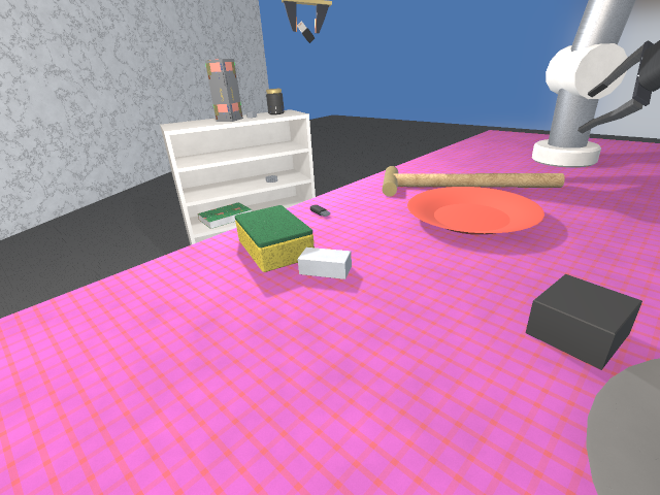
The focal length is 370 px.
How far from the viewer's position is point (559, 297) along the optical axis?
31.6 centimetres

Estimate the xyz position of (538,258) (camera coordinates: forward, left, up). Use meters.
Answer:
(0.447, -0.252, -0.013)

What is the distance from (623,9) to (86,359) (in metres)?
0.964

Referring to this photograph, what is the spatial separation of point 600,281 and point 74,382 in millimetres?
517

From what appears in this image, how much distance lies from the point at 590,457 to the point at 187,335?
32.1 cm

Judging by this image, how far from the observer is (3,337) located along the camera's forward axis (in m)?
0.367

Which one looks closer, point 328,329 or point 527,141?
point 328,329

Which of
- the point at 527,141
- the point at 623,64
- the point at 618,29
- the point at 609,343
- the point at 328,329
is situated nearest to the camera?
the point at 609,343

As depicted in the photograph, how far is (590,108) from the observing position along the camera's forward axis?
28.96 inches

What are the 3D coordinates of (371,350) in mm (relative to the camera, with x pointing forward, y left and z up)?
(323, -36, -90)

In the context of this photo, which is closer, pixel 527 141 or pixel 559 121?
pixel 559 121

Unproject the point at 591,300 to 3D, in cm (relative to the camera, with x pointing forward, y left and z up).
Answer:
(31.0, -21.8, -4.4)

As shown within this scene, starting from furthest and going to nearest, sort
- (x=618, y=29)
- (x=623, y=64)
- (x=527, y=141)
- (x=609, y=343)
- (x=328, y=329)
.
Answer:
(x=527, y=141), (x=618, y=29), (x=623, y=64), (x=328, y=329), (x=609, y=343)

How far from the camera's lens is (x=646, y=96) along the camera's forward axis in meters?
0.505

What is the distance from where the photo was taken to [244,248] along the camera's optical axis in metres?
0.510

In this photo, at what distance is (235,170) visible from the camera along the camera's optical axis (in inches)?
65.84

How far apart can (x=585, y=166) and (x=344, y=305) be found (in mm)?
678

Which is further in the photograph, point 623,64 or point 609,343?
point 623,64

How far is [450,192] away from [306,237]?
29.8cm

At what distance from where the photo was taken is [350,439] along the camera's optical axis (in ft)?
0.815

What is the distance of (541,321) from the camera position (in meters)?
0.315

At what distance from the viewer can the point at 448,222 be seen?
54.6cm

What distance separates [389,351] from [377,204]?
0.358m
